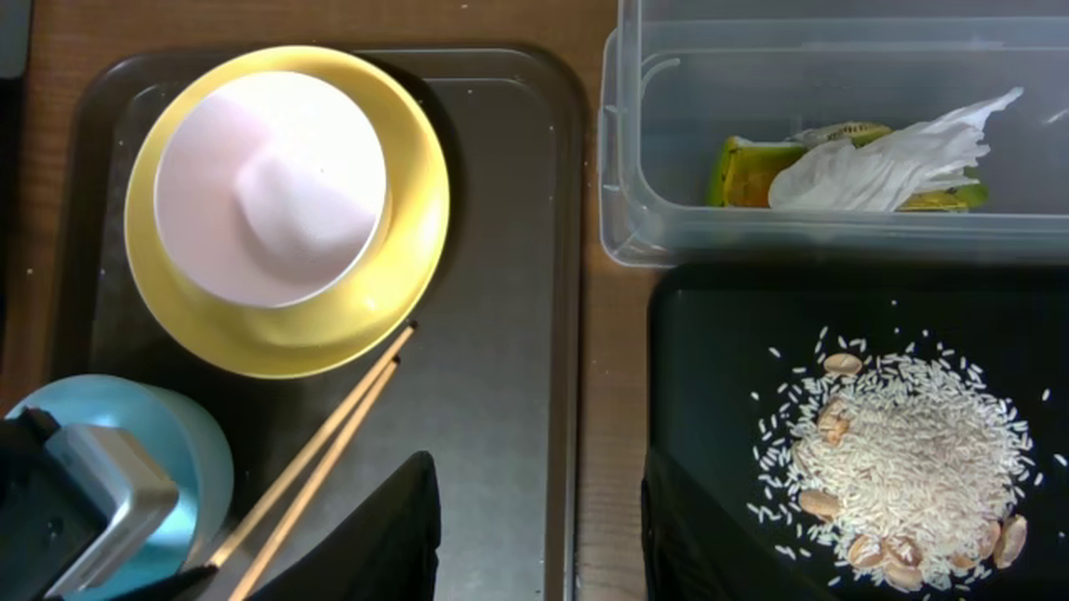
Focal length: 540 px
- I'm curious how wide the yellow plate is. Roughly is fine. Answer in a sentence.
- It's about 19 cm across.
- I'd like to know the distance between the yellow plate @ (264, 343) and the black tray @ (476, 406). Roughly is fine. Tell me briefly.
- Somewhere around 13 cm.
